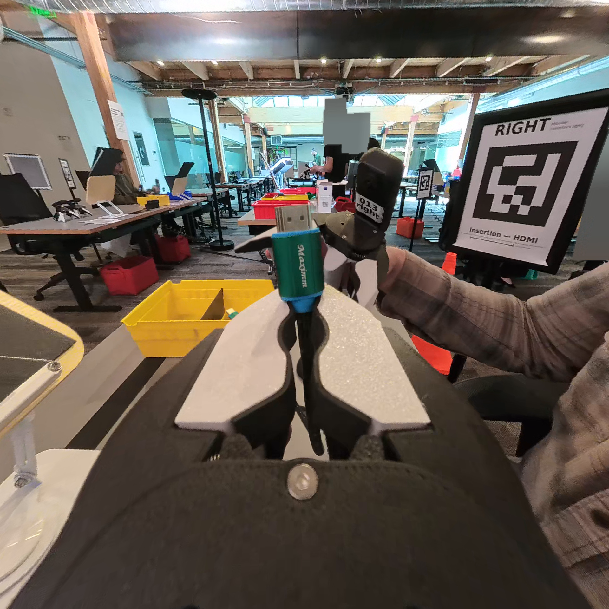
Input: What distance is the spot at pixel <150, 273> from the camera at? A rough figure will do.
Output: 2.71 m.
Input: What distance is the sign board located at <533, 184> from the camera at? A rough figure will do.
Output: 0.52 m.
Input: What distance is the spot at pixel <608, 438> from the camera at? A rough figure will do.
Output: 0.25 m.
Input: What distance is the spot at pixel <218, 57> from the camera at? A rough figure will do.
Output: 3.40 m.
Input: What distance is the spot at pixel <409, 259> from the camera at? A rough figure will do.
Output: 0.36 m.
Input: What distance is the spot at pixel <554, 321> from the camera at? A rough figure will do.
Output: 0.35 m.
